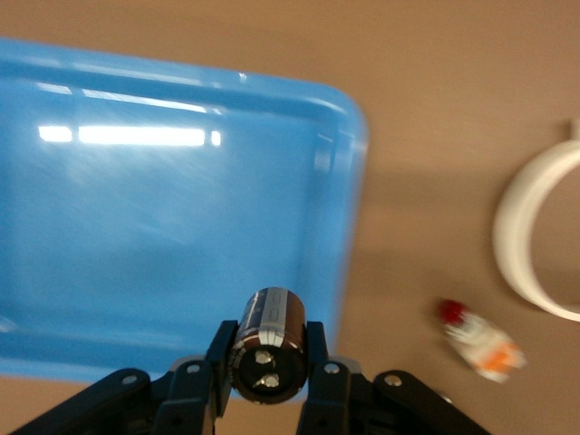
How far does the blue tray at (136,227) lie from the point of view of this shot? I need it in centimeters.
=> 30.1 cm.
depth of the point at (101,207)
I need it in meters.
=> 0.296 m.
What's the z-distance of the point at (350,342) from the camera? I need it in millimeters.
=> 330 mm.
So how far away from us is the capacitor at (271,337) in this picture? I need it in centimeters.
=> 12.6 cm.
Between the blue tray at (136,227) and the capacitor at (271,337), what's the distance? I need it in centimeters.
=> 21.9 cm.
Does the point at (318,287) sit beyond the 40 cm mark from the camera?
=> Nope.
